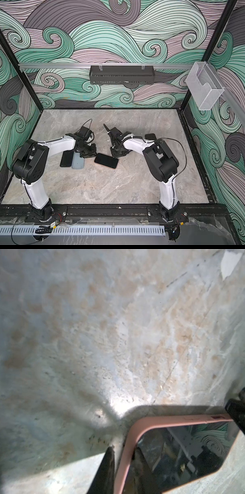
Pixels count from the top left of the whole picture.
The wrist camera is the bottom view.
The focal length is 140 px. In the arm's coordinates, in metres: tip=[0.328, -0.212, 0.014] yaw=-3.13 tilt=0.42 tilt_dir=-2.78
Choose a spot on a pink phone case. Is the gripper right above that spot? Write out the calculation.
Pink phone case: pixel (173, 418)
Spot straight below the gripper: (116, 444)
Offset right in the image ≈ 0.047 m
Offset up in the image ≈ 0.011 m
Image right, in the arm's axes = (cos(yaw), sin(yaw)) = (cos(-3.13), sin(-3.13)) = (-1.000, -0.012)
Image up, in the arm's axes = (-sin(yaw), cos(yaw)) = (0.012, -1.000)
Move = offset right * image right + offset up * image up = 0.047 * (-1.000, -0.012) + 0.011 * (0.012, -1.000) = (-0.047, -0.012) m
Goal = tip + move = (0.328, -0.212) + (-0.047, -0.012) = (0.281, -0.224) m
Length of the move = sqrt((-0.047)^2 + (-0.012)^2) = 0.049 m
Lined up (within 0.02 m)? 0.049 >= 0.02, so no
